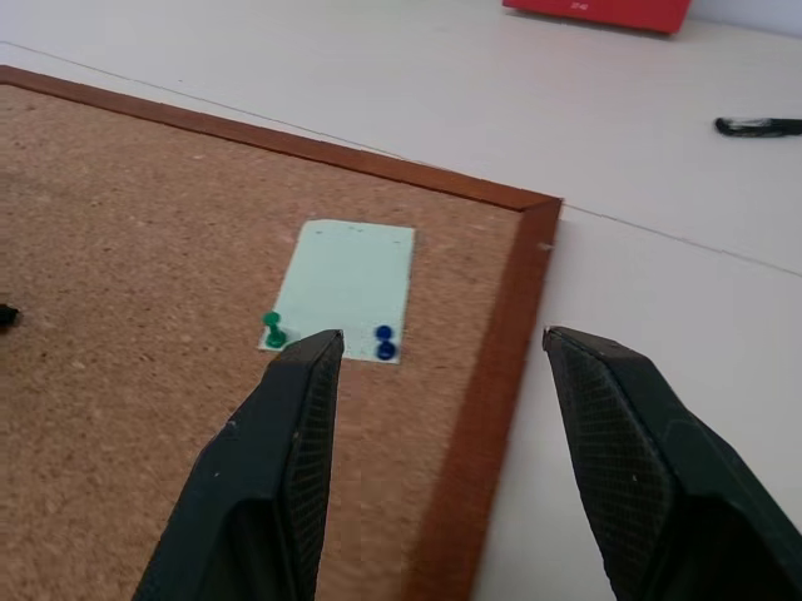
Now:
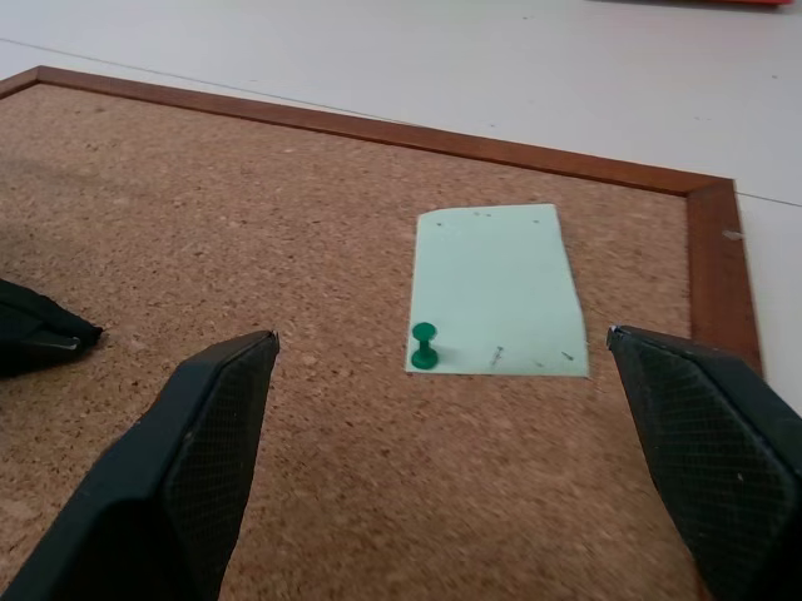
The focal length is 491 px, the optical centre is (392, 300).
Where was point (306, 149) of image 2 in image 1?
[215, 156]
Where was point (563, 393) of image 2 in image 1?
[376, 368]
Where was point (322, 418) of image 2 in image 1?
[188, 383]
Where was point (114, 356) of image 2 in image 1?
[27, 333]
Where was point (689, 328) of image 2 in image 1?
[489, 320]
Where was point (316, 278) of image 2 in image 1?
[203, 273]
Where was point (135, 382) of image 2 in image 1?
[43, 354]
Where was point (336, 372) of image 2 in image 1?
[206, 348]
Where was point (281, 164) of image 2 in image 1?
[190, 170]
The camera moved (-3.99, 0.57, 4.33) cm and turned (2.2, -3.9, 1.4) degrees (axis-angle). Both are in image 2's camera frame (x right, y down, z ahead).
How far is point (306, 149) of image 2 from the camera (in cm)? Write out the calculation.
Same point in image 1: (215, 156)
Lens distortion: small
With the camera's turn undone = (215, 156) rotated by (-2.2, 3.9, -1.4) degrees = (250, 183)
Shift in x = 250 − 306 = -56 px
Pixels from centre = 250 − 392 = -142 px
Depth = (focal length × move right − pixels from centre × move ahead) / shift = (491 × (-3.99) − (-142) × 4.33) / (-56) = (-1959.09 − (-614.86)) / (-56) = -1344.23 / (-56) = 24.0 cm
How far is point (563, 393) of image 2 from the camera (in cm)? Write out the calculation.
Same point in image 1: (376, 368)
Lens distortion: small
With the camera's turn undone = (376, 368) rotated by (-2.2, 3.9, -1.4) degrees = (411, 387)
Shift in x = 411 − 563 = -152 px
Pixels from centre = 411 − 392 = 19 px
Depth = (focal length × move right − pixels from centre × move ahead) / shift = (491 × (-3.99) − 19 × 4.33) / (-152) = (-1959.09 − 82.27) / (-152) = -2041.36 / (-152) = 13.4 cm
